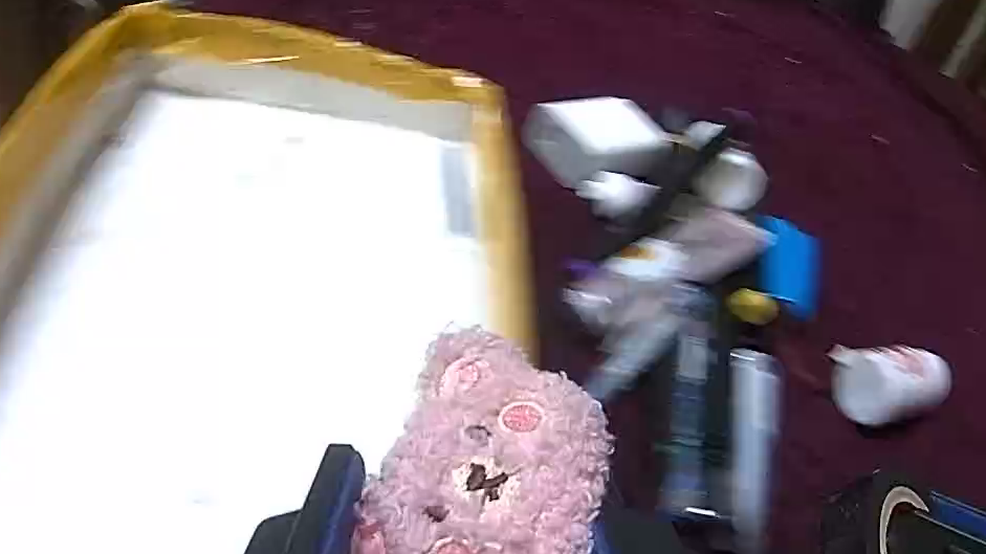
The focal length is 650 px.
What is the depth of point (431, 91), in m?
0.297
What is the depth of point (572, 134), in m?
0.315
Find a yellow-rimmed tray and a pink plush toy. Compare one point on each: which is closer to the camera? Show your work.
Yellow-rimmed tray: at (199, 271), depth ≈ 22.7 cm
Pink plush toy: at (473, 532), depth ≈ 10.2 cm
Compare the depths: 10.2 < 22.7
Closer to the camera: pink plush toy
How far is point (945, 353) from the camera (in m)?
0.306
